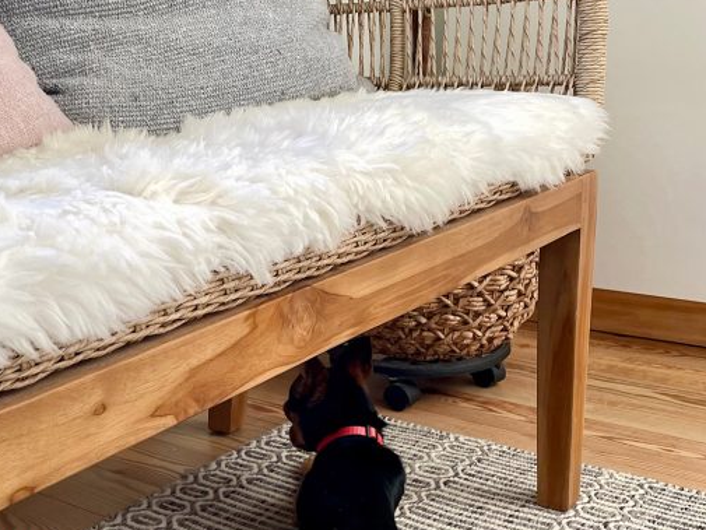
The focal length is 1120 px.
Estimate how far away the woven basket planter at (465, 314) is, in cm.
171.4
